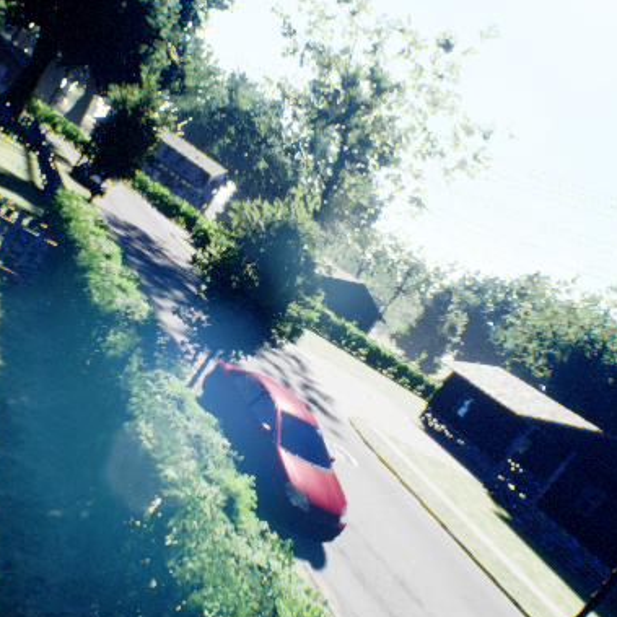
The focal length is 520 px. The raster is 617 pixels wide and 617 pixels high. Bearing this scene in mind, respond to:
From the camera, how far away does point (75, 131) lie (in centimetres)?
6679

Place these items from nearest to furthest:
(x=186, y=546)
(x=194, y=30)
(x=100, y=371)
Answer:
(x=186, y=546), (x=100, y=371), (x=194, y=30)

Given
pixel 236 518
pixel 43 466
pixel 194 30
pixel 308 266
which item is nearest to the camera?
pixel 236 518

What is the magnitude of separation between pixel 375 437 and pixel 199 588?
61.3 feet

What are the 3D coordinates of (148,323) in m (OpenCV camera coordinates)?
(-2.79, 0.26, 8.84)

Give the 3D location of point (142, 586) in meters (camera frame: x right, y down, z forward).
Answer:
(-1.53, 2.54, 4.57)

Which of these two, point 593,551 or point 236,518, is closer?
point 236,518

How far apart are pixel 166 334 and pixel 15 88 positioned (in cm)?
4471

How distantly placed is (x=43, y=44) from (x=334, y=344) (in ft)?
128

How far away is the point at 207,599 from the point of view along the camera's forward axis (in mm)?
4022

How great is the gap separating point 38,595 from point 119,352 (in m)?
3.25

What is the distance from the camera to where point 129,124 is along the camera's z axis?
87.9 ft

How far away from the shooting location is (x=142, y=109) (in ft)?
86.5

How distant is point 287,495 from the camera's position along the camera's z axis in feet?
29.9

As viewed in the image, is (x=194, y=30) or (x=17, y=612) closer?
(x=17, y=612)

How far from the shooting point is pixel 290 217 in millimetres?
11149

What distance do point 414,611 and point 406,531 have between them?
13.2 feet

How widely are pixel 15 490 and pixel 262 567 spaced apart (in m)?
3.25

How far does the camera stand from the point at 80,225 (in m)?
13.5

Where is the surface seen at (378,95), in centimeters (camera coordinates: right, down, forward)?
(451, -1423, 3585)

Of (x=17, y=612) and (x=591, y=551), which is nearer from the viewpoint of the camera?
(x=17, y=612)

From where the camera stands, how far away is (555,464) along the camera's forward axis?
106ft

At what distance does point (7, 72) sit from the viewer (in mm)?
72608
